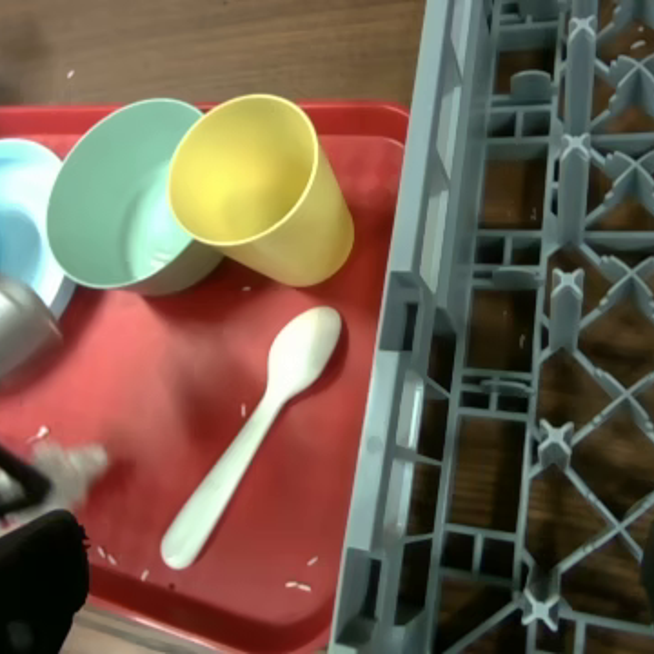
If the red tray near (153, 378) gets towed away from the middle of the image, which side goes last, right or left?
Right.
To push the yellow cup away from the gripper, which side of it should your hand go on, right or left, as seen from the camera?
Right.
